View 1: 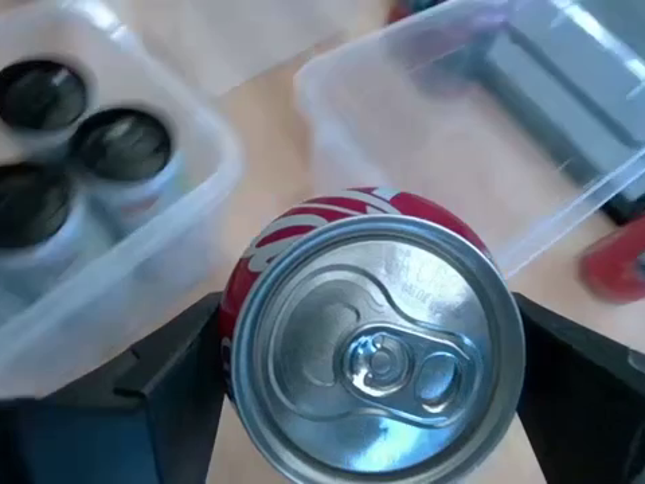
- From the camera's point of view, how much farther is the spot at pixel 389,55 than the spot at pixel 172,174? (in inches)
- 3.2 inches
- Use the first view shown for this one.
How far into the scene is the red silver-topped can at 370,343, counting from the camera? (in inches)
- 3.3 inches
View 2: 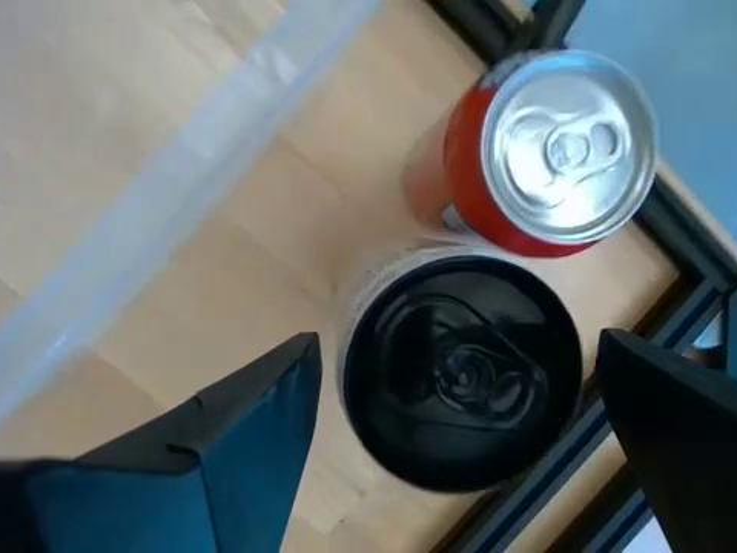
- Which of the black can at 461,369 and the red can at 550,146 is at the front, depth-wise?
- The black can
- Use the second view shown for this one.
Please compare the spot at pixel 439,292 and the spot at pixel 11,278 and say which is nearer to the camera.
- The spot at pixel 439,292
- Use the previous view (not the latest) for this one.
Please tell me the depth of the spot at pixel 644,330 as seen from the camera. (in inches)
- 15.9 inches
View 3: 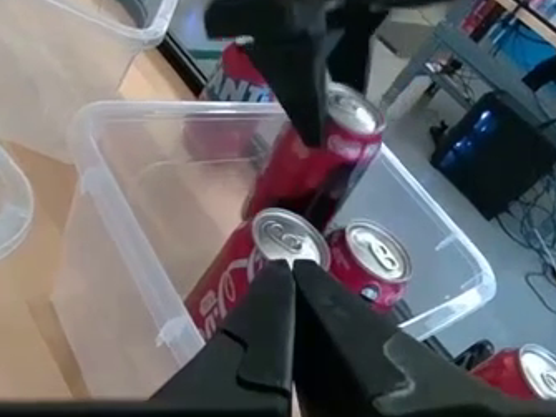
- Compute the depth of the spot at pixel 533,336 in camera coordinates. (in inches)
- 89.6 inches
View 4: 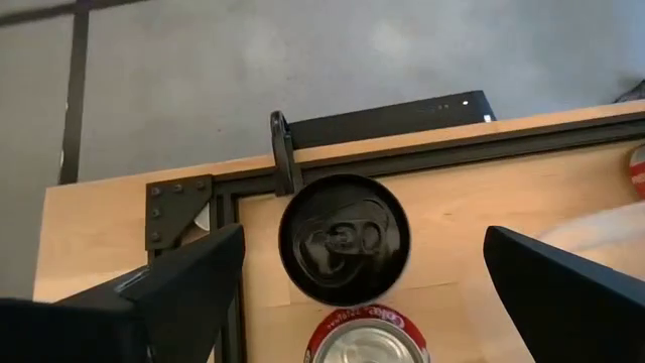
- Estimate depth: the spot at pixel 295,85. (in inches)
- 49.1 inches
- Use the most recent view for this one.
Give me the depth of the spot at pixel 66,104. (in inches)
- 51.8 inches
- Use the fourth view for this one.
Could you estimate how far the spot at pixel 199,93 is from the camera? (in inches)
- 50.1 inches
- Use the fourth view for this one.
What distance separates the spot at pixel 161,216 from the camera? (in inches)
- 11.1 inches
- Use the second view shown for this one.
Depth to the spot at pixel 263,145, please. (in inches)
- 9.9 inches
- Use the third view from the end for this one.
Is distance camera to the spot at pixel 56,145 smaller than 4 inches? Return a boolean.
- False
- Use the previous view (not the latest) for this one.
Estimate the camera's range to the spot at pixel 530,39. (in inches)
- 117.9 inches
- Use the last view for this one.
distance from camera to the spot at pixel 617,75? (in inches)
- 45.4 inches
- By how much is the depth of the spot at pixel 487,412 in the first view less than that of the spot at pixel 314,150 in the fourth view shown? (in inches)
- 9.0 inches
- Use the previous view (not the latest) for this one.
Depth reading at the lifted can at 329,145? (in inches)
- 13.8 inches
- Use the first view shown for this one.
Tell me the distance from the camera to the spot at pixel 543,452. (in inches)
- 3.5 inches
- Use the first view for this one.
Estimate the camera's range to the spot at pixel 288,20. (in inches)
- 20.5 inches
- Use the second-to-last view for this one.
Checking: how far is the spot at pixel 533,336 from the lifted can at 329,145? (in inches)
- 88.4 inches
